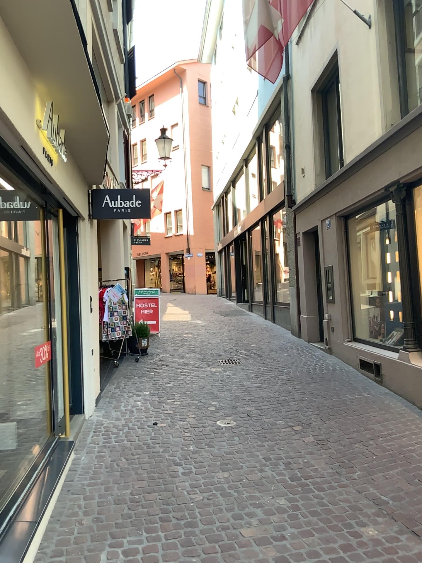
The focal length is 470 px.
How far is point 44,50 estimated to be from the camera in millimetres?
2645

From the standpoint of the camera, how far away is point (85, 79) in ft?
10.0

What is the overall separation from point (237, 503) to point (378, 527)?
943mm

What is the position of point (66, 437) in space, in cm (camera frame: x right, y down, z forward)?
(-136, 147, 438)

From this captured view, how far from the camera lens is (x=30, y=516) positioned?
9.12 feet

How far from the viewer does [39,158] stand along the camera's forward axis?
10.4 ft

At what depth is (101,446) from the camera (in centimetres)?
437

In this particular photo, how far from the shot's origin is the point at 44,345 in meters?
4.19

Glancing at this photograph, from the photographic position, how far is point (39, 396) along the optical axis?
14.2 ft

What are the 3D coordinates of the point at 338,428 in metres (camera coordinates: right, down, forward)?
(1.29, 1.52, 4.78)

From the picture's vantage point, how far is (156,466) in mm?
3941

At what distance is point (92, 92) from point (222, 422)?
135 inches

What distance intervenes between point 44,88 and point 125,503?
114 inches

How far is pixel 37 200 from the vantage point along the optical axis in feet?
13.3

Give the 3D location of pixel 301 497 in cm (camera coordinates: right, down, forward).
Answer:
(65, 159, 344)

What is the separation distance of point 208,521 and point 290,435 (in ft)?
5.65
